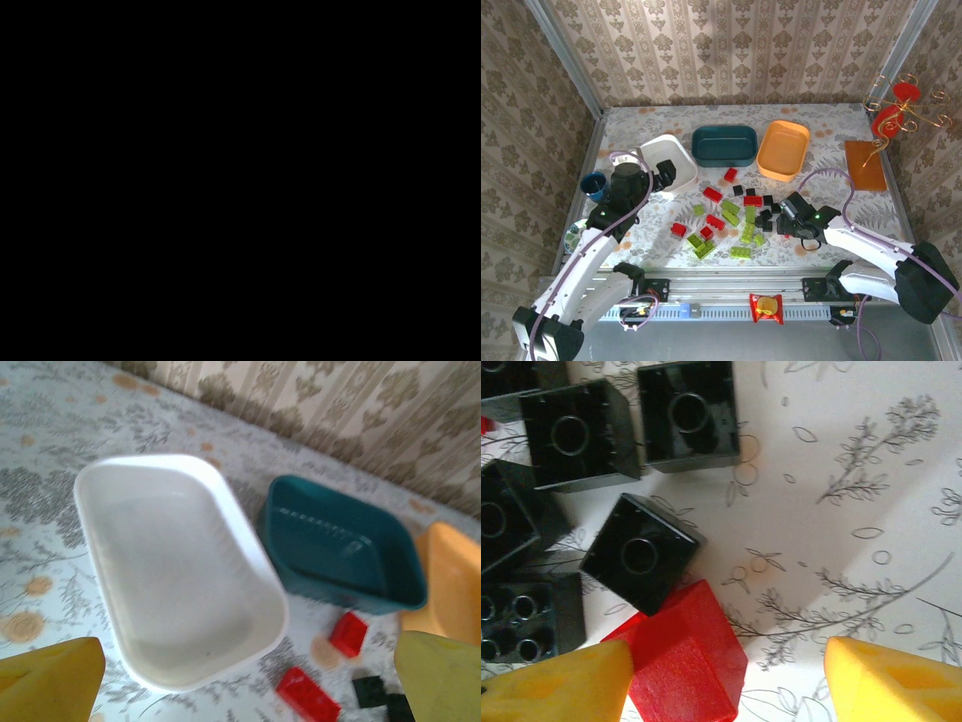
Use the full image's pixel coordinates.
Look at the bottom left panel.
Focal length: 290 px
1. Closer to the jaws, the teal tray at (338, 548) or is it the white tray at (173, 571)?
Of the white tray at (173, 571) and the teal tray at (338, 548), the fingertips are closer to the white tray.
